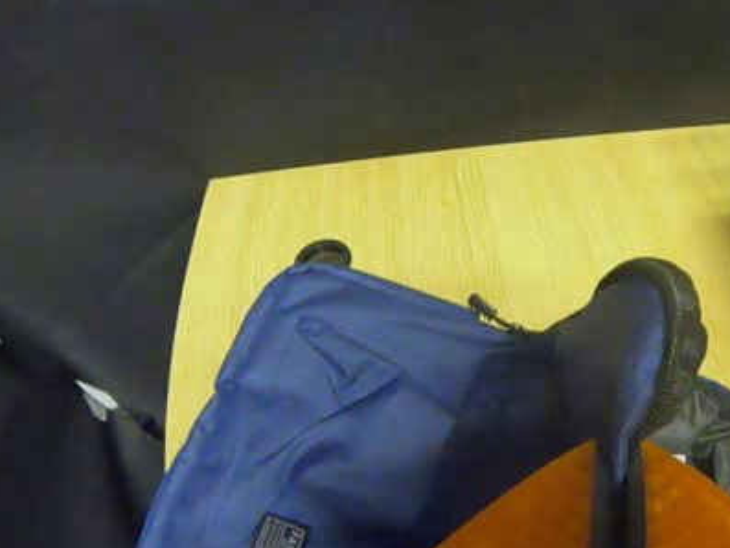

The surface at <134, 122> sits 57.3 centimetres from the camera.
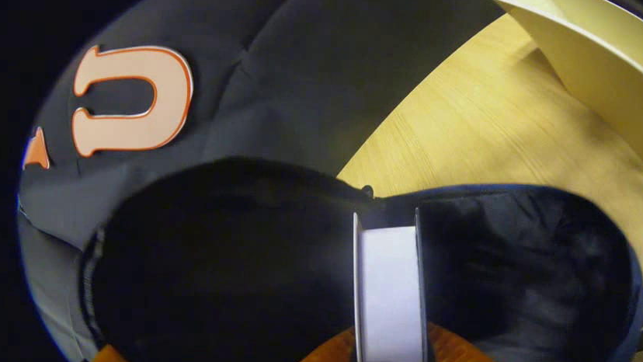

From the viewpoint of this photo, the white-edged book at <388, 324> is 10.3 centimetres away.
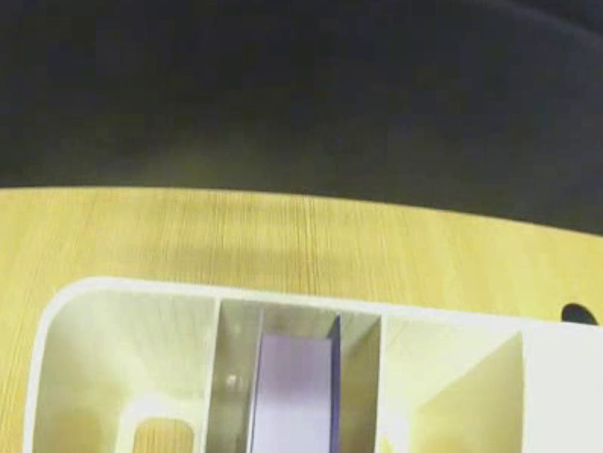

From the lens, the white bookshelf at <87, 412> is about 27.0 centimetres away.
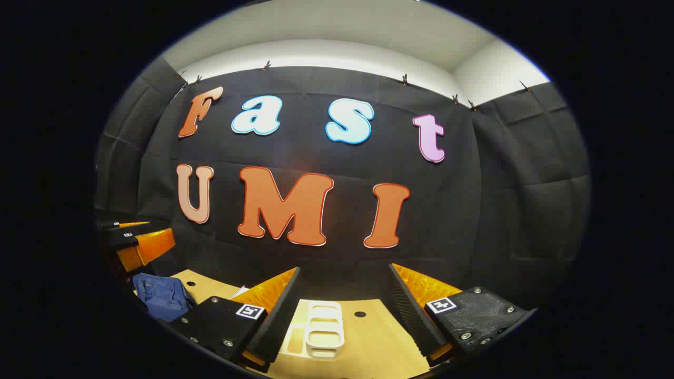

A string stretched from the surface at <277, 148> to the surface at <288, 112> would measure 17.3 centimetres.
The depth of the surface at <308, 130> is 57.0 centimetres.
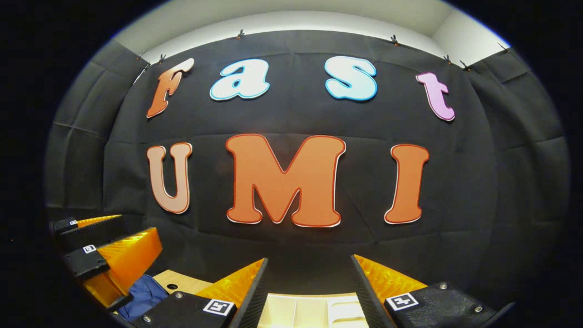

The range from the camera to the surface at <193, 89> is 56.6 centimetres.
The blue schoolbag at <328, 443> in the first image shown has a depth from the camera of 35.2 centimetres.
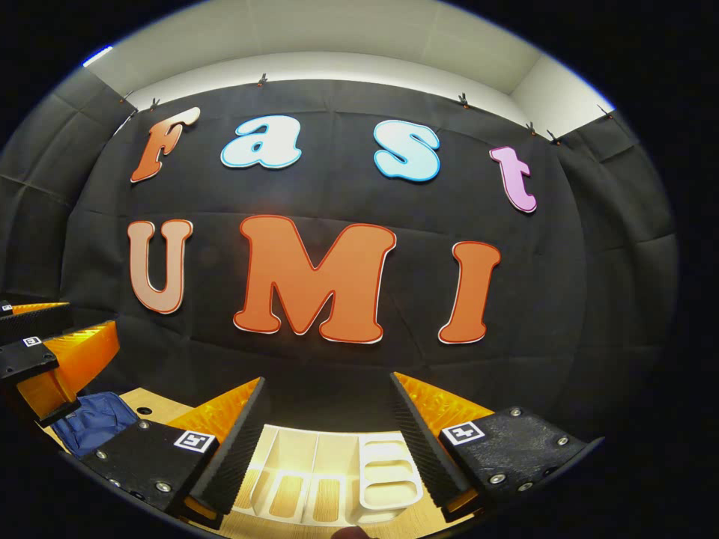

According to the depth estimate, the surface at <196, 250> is 49.1 centimetres from the camera.
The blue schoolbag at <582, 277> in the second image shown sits 11.1 centimetres from the camera.
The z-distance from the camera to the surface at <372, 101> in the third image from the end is 59.4 centimetres.
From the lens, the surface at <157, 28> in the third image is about 29.0 centimetres away.
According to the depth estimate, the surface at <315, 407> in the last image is 55.4 centimetres from the camera.
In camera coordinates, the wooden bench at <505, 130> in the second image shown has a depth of 25.5 centimetres.
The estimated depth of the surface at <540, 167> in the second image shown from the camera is 20.1 centimetres.
